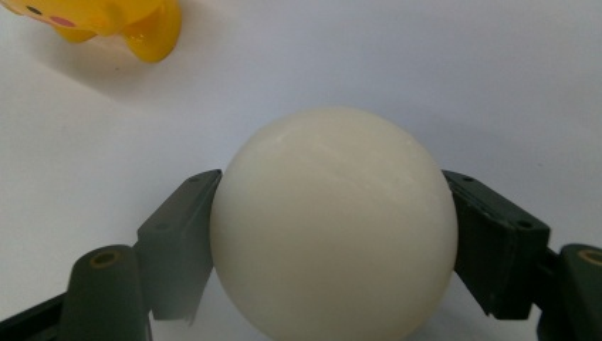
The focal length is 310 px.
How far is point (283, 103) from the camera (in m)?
0.163
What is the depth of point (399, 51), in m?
0.159
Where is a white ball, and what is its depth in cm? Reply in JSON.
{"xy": [335, 229], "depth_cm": 7.2}
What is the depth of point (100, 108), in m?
0.183
